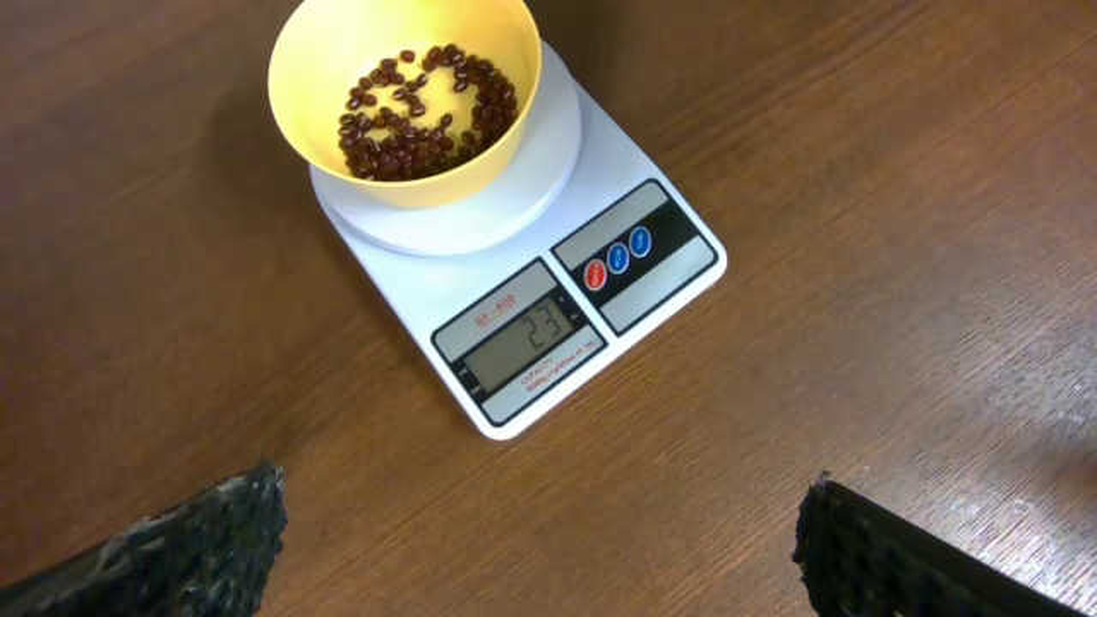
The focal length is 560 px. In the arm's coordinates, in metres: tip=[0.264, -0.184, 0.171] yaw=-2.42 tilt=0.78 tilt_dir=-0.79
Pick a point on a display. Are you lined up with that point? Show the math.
Display: pixel (539, 328)
Where the gripper would land if lowered vertically: (566, 500)
Error right in the image: about -0.013 m
Error up in the image: about 0.081 m
Image right, in the arm's axes = (cos(yaw), sin(yaw)) = (cos(-2.42), sin(-2.42)) = (-0.751, -0.661)
Image up, in the arm's axes = (-sin(yaw), cos(yaw)) = (0.661, -0.751)
Move = error right * image right + error up * image up = -0.013 * (-0.751, -0.661) + 0.081 * (0.661, -0.751) = (0.063, -0.052) m
New position = tip + move = (0.264, -0.184) + (0.063, -0.052) = (0.327, -0.236) m
Distance to move = sqrt(0.063^2 + (-0.052)^2) = 0.082 m
Lined up (within 0.02 m)? 0.082 >= 0.02, so no
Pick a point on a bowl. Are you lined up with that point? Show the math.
Bowl: pixel (340, 33)
Where the gripper would land if lowered vertically: (566, 500)
Error right in the image: about -0.107 m
Error up in the image: about 0.211 m
Image right, in the arm's axes = (cos(yaw), sin(yaw)) = (cos(-2.42), sin(-2.42)) = (-0.751, -0.661)
Image up, in the arm's axes = (-sin(yaw), cos(yaw)) = (0.661, -0.751)
Move = error right * image right + error up * image up = -0.107 * (-0.751, -0.661) + 0.211 * (0.661, -0.751) = (0.220, -0.088) m
New position = tip + move = (0.264, -0.184) + (0.220, -0.088) = (0.484, -0.272) m
Distance to move = sqrt(0.220^2 + (-0.088)^2) = 0.237 m
Lined up (within 0.02 m)? 0.237 >= 0.02, so no
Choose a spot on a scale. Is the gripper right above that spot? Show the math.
Scale: pixel (532, 275)
Where the gripper would land if lowered vertically: (566, 500)
Error right in the image: about -0.017 m
Error up in the image: about 0.107 m
Image right, in the arm's axes = (cos(yaw), sin(yaw)) = (cos(-2.42), sin(-2.42)) = (-0.751, -0.661)
Image up, in the arm's axes = (-sin(yaw), cos(yaw)) = (0.661, -0.751)
Move = error right * image right + error up * image up = -0.017 * (-0.751, -0.661) + 0.107 * (0.661, -0.751) = (0.083, -0.069) m
New position = tip + move = (0.264, -0.184) + (0.083, -0.069) = (0.347, -0.253) m
Distance to move = sqrt(0.083^2 + (-0.069)^2) = 0.108 m
Lined up (within 0.02 m)? 0.108 >= 0.02, so no
